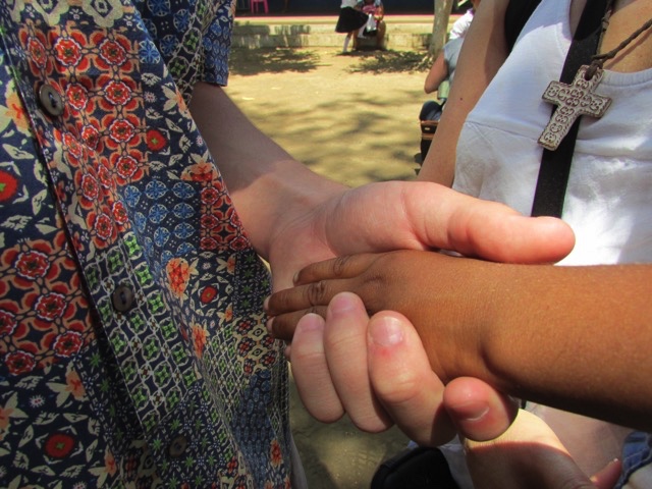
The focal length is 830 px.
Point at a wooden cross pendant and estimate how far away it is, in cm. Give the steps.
Pixel: (572, 105)
Endpoints: (540, 144), (601, 70)
Apparent size = √((601 − 540)² + (144 − 70)²) = 96 px
True size ≈ 5.3 cm
Distance = focal length × true size / apparent size = 830 × 5.3 / 96 = 45.8 cm
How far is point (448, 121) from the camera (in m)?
0.583
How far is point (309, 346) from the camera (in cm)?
42.9
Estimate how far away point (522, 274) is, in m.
0.376
